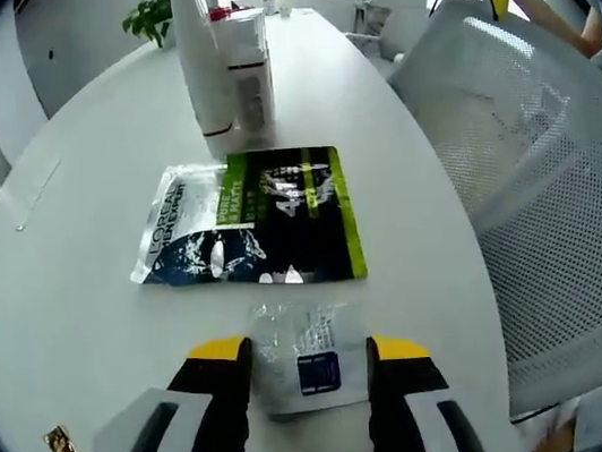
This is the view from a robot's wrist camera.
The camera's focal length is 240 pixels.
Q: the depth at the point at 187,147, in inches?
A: 8.5
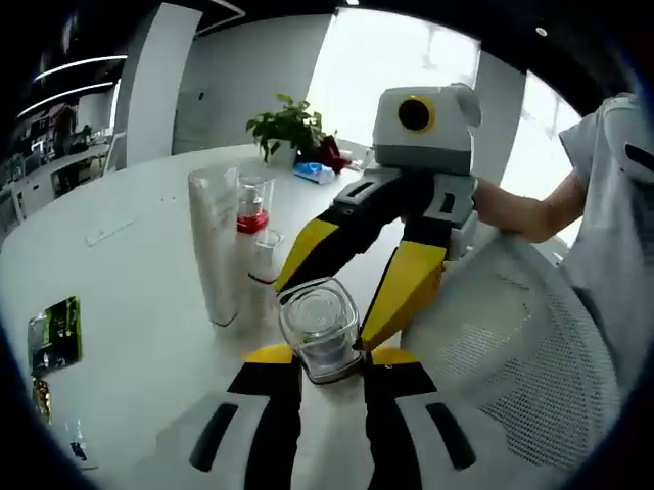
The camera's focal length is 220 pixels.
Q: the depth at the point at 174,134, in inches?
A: 93.5
